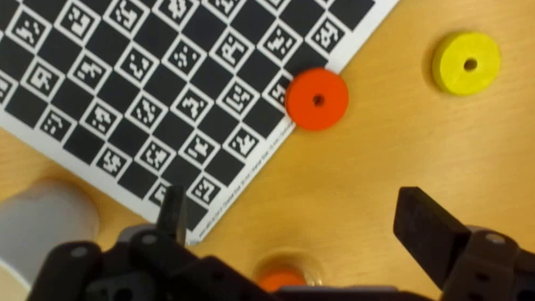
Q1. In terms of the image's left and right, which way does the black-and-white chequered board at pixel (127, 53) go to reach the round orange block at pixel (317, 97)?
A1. Right.

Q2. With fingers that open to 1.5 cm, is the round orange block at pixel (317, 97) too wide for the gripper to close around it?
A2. Yes.

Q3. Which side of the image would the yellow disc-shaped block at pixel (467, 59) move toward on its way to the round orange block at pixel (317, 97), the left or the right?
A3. Left.

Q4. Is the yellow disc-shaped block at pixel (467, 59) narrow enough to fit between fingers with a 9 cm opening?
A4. Yes.

